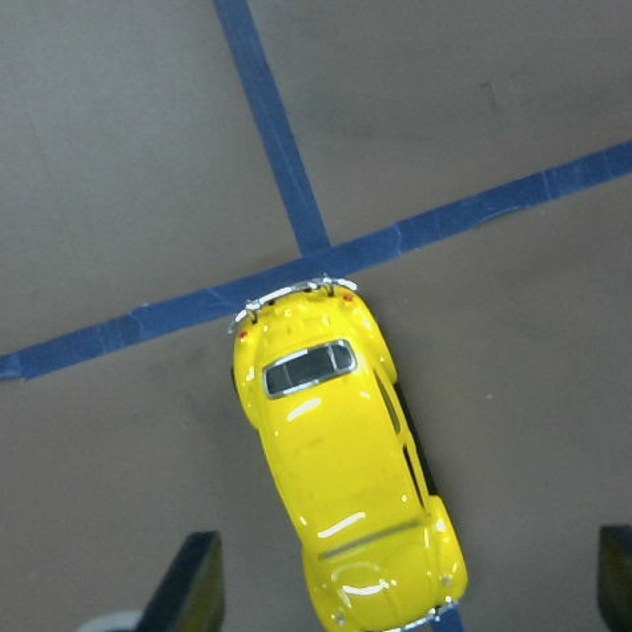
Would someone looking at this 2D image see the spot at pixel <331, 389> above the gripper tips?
Yes.
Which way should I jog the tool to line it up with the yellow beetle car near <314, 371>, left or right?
I'd say left.
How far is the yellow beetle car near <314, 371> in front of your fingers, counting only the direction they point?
It's 16 mm.
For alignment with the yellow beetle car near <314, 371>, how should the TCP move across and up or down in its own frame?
You'd move 25 mm left and 43 mm up.
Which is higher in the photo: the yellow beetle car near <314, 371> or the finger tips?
The yellow beetle car near <314, 371> is higher in the photo.
